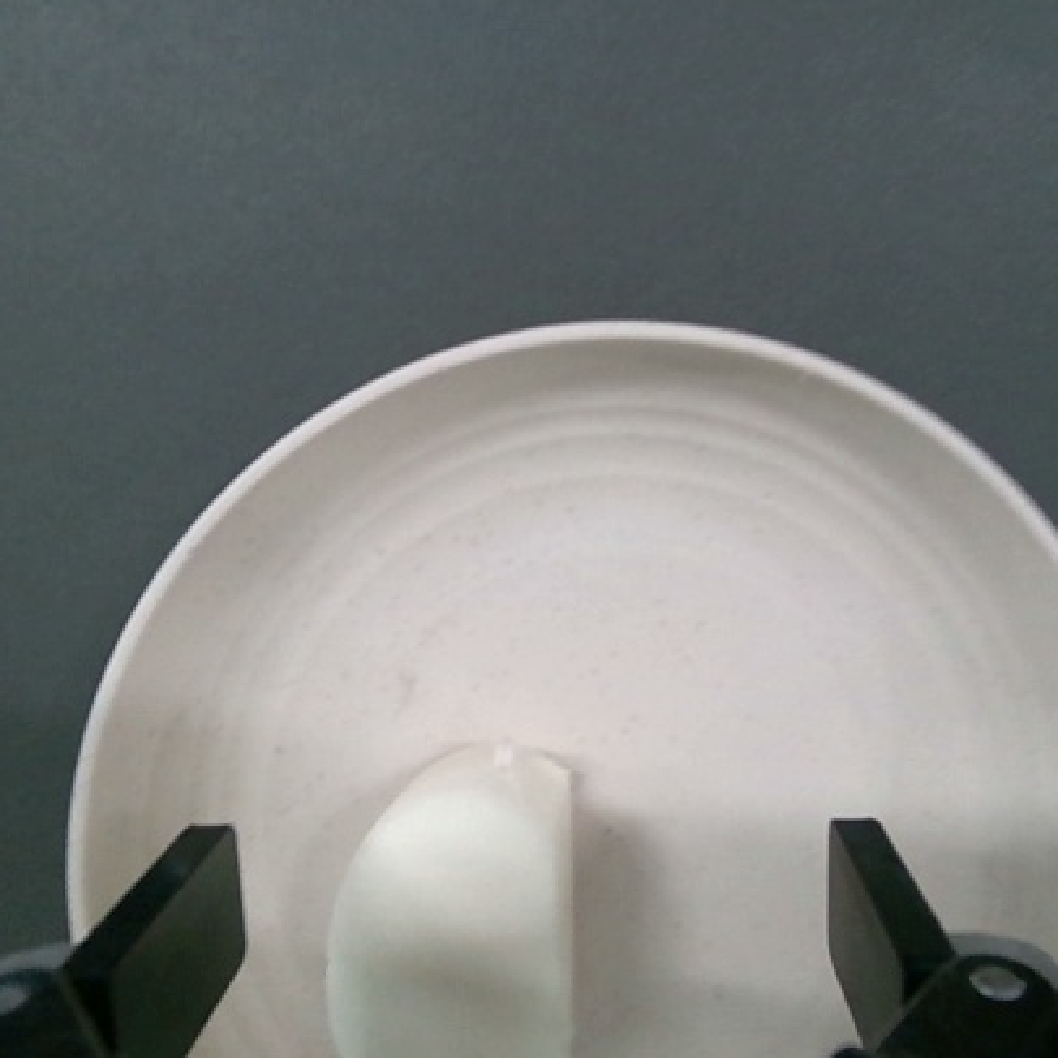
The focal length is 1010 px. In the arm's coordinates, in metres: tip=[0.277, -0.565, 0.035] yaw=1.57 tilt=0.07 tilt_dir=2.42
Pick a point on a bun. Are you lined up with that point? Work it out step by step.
Bun: pixel (459, 926)
Spot straight below the gripper: (539, 869)
Offset right in the image ≈ -0.013 m
Offset up in the image ≈ -0.006 m
Image right, in the arm's axes = (cos(yaw), sin(yaw)) = (cos(1.57), sin(1.57)) = (0.001, 1.000)
Image up, in the arm's axes = (-sin(yaw), cos(yaw)) = (-1.000, 0.001)
Move = offset right × image right + offset up × image up = -0.013 × (0.001, 1.000) + (-0.006) × (-1.000, 0.001) = (0.006, -0.013) m
Target = tip + move = (0.277, -0.565) + (0.006, -0.013) = (0.283, -0.578) m
Length of the move = √(0.006² + (-0.013)²) = 0.014 m
Lined up (within 0.02 m)? 0.014 < 0.02, so yes
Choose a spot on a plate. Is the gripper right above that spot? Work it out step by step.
Plate: pixel (806, 600)
Spot straight below the gripper: (539, 869)
Offset right in the image ≈ 0.053 m
Offset up in the image ≈ 0.041 m
Image right, in the arm's axes = (cos(yaw), sin(yaw)) = (cos(1.57), sin(1.57)) = (0.001, 1.000)
Image up, in the arm's axes = (-sin(yaw), cos(yaw)) = (-1.000, 0.001)
Move = offset right × image right + offset up × image up = 0.053 × (0.001, 1.000) + 0.041 × (-1.000, 0.001) = (-0.041, 0.053) m
Target = tip + move = (0.277, -0.565) + (-0.041, 0.053) = (0.236, -0.512) m
Length of the move = √((-0.041)² + 0.053²) = 0.067 m
Lined up (within 0.02 m)? 0.067 ≥ 0.02, so no
